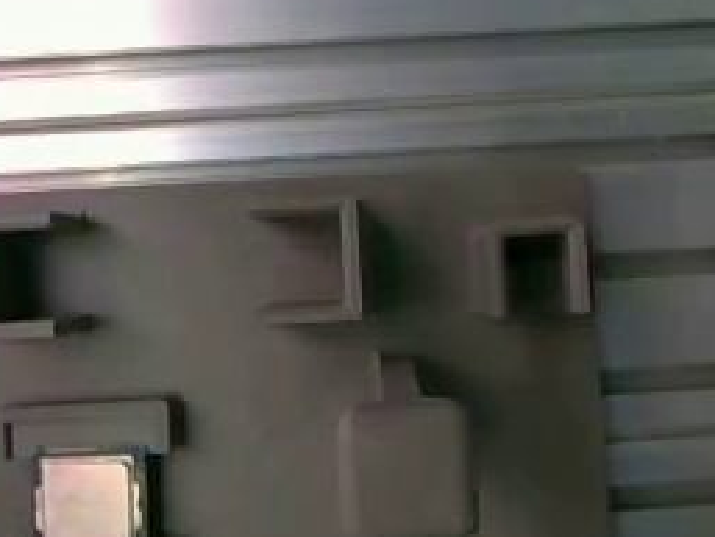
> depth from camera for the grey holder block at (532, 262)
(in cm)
36.5 centimetres
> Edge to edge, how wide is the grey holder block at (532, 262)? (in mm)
36 millimetres
